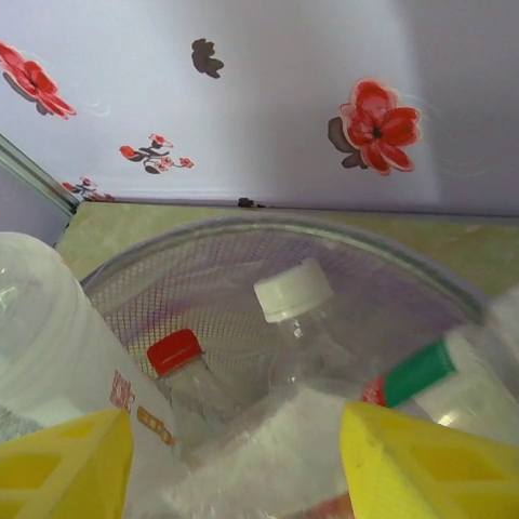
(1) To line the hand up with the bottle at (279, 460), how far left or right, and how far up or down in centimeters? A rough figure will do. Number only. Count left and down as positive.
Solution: (-2, 9)
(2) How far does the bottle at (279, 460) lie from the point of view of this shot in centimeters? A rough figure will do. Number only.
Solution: 18
